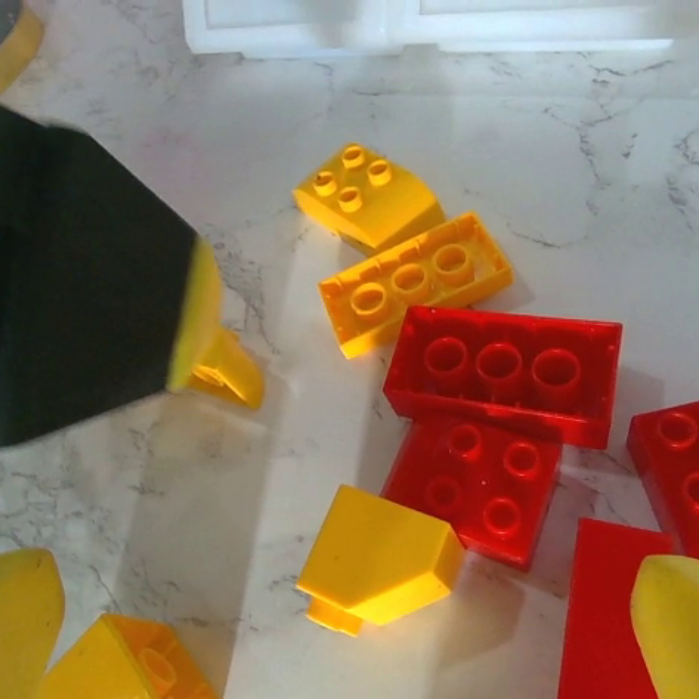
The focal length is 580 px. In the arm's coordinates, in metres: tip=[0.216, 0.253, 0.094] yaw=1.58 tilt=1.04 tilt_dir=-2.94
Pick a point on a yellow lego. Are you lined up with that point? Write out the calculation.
Yellow lego: pixel (384, 560)
Spot straight below the gripper: (441, 646)
Gap right in the picture ≈ -0.007 m
Gap up in the picture ≈ 0.016 m
Picture right, in the arm's axes = (cos(yaw), sin(yaw)) = (cos(1.58), sin(1.58)) = (-0.009, 1.000)
Picture up, in the arm's axes = (-sin(yaw), cos(yaw)) = (-1.000, -0.009)
Move = gap right × picture right + gap up × picture up = -0.007 × (-0.009, 1.000) + 0.016 × (-1.000, -0.009) = (-0.016, -0.007) m
New position = tip + move = (0.216, 0.253) + (-0.016, -0.007) = (0.200, 0.246) m
Distance to move = √((-0.016)² + (-0.007)²) = 0.017 m
Lined up (within 0.02 m)? 0.017 < 0.02, so yes
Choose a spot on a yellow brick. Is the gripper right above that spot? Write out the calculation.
Yellow brick: pixel (451, 266)
Spot straight below the gripper: (441, 646)
Gap right in the picture ≈ 0.015 m
Gap up in the picture ≈ 0.123 m
Picture right, in the arm's axes = (cos(yaw), sin(yaw)) = (cos(1.58), sin(1.58)) = (-0.009, 1.000)
Picture up, in the arm's axes = (-sin(yaw), cos(yaw)) = (-1.000, -0.009)
Move = gap right × picture right + gap up × picture up = 0.015 × (-0.009, 1.000) + 0.123 × (-1.000, -0.009) = (-0.123, 0.014) m
New position = tip + move = (0.216, 0.253) + (-0.123, 0.014) = (0.093, 0.267) m
Distance to move = √((-0.123)² + 0.014²) = 0.124 m
Lined up (within 0.02 m)? 0.124 ≥ 0.02, so no
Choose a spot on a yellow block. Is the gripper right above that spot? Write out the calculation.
Yellow block: pixel (359, 195)
Spot straight below the gripper: (441, 646)
Gap right in the picture ≈ -0.014 m
Gap up in the picture ≈ 0.152 m
Picture right, in the arm's axes = (cos(yaw), sin(yaw)) = (cos(1.58), sin(1.58)) = (-0.009, 1.000)
Picture up, in the arm's axes = (-sin(yaw), cos(yaw)) = (-1.000, -0.009)
Move = gap right × picture right + gap up × picture up = -0.014 × (-0.009, 1.000) + 0.152 × (-1.000, -0.009) = (-0.152, -0.015) m
New position = tip + move = (0.216, 0.253) + (-0.152, -0.015) = (0.064, 0.238) m
Distance to move = √((-0.152)² + (-0.015)²) = 0.153 m
Lined up (within 0.02 m)? 0.153 ≥ 0.02, so no
